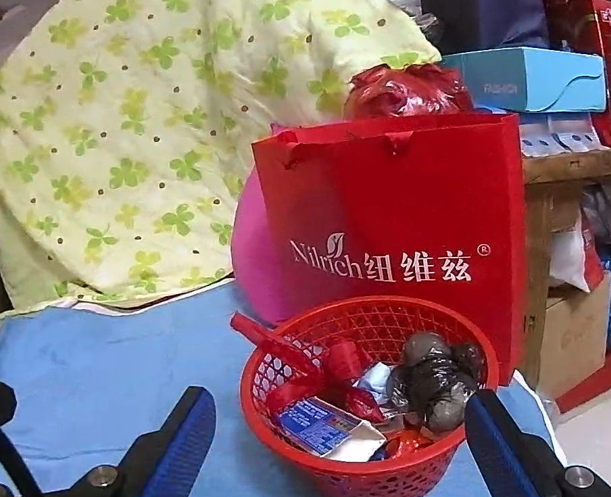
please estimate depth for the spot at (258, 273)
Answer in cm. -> 72.7
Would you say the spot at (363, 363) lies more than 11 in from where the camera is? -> Yes.
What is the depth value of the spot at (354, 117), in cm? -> 63.6
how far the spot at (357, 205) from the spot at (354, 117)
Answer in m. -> 0.252
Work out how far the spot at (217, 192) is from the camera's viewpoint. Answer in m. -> 1.209
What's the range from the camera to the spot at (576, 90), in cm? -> 57.4
